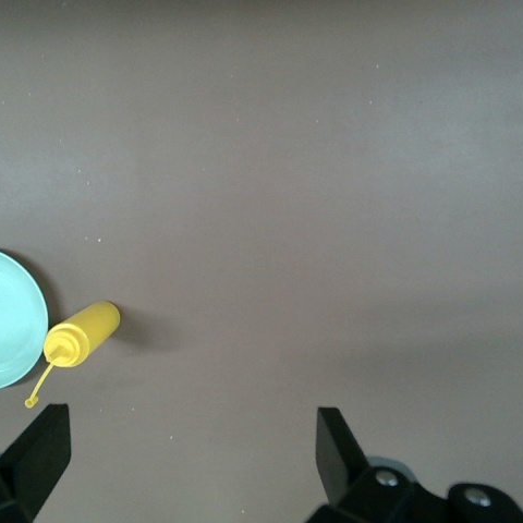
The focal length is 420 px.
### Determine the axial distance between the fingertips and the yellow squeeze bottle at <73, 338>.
26.4 centimetres.

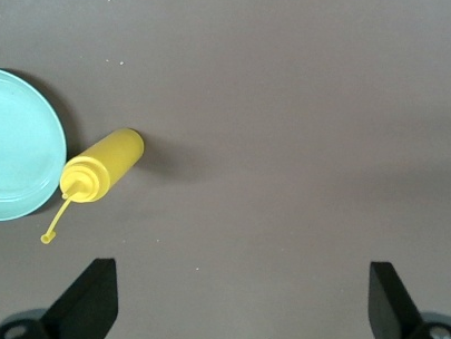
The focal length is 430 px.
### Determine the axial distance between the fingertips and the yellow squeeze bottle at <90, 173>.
24.7 centimetres.

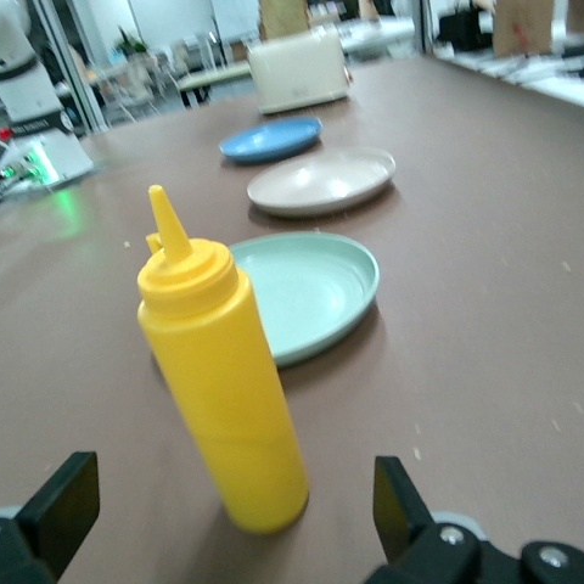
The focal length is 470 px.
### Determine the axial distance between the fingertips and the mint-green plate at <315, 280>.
27.7 centimetres.

